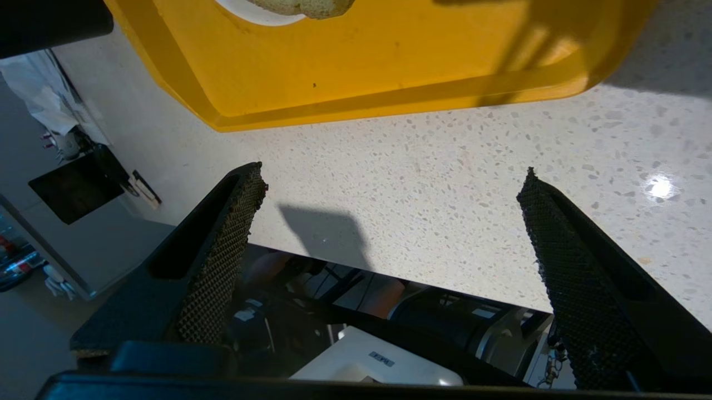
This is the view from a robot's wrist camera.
<question>Depth to the surface at x=62, y=304, please. In inches, please.</question>
<answer>The camera is 61.3 inches from the surface at x=62, y=304.</answer>
<question>nearer the camera? the surface at x=323, y=313 or the surface at x=200, y=29</question>
<answer>Should be the surface at x=200, y=29.</answer>
<question>distance from the surface at x=246, y=115 to the surface at x=643, y=73? In inches, please.</question>
<answer>Roughly 11.3 inches in a straight line.</answer>
<question>What's the camera's distance to the surface at x=548, y=126? In inches, please.</question>
<answer>Roughly 6.8 inches from the viewpoint.</answer>
